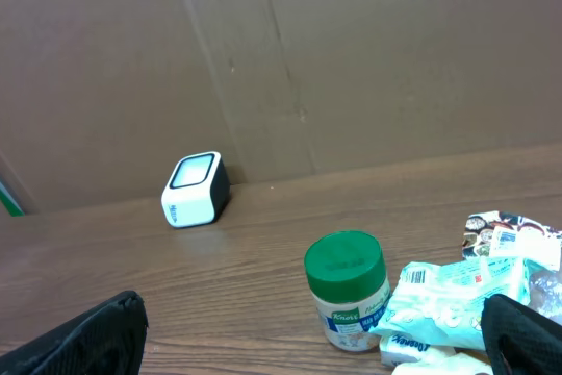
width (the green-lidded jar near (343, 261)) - 0.06m
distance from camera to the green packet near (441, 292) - 0.26m
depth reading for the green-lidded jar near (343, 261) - 0.27m
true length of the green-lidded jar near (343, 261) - 0.10m
